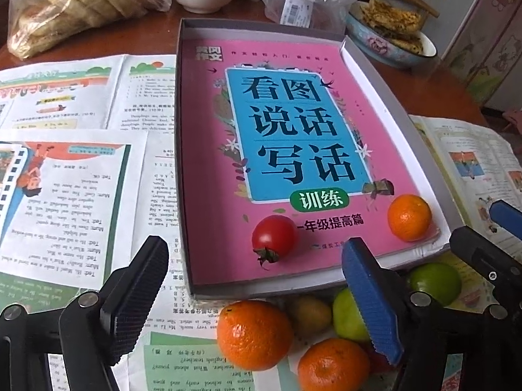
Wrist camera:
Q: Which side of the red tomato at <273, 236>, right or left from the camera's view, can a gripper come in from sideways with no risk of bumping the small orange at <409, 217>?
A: left
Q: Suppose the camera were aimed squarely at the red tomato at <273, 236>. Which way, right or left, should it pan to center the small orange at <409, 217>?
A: right
